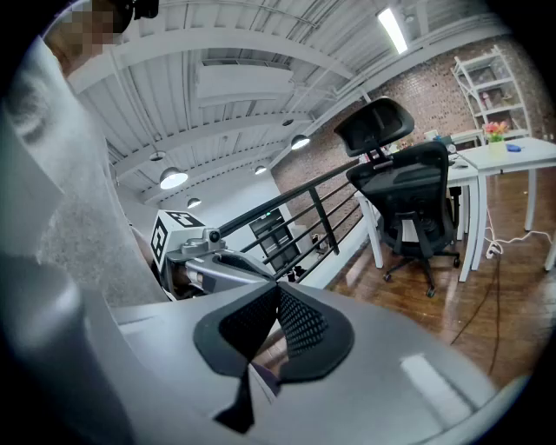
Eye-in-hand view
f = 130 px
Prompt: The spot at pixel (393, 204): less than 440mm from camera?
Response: No

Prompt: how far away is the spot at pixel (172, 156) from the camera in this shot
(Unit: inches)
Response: 91.9in

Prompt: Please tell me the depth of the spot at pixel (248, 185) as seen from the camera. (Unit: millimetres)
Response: 5828mm

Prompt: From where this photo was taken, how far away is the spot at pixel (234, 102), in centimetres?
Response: 185.7cm

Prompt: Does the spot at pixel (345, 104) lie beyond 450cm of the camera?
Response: No

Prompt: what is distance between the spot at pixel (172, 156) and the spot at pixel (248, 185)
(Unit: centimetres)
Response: 363.3cm

